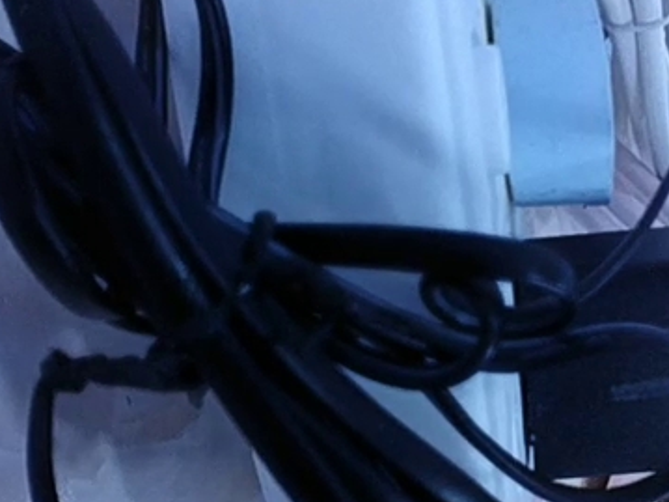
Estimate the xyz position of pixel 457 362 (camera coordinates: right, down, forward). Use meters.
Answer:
(0.012, 0.011, 0.061)

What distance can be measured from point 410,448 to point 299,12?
0.04 meters

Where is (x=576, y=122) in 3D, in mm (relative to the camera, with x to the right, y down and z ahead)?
(35, -19, 91)

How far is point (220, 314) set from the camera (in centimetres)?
5.3

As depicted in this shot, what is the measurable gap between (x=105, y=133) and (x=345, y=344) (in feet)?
0.09

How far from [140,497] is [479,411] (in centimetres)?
7.9

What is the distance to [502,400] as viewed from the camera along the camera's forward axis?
0.07 metres

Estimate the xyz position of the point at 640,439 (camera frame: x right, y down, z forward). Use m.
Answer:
(0.045, 0.028, 0.087)

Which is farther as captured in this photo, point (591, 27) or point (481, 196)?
point (591, 27)

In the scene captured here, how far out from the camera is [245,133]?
0.203 ft

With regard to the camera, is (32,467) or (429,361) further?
(32,467)

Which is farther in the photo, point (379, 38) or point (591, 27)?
point (591, 27)

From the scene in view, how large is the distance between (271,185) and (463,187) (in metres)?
0.02

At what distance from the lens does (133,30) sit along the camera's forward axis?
0.353 ft

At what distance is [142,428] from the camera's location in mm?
117

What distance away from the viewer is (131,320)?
55mm

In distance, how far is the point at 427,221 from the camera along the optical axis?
61 mm

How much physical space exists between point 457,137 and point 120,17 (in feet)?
0.24

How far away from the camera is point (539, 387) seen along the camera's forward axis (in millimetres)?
90

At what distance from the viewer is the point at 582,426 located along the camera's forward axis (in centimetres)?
8.9

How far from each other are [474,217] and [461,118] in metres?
0.01
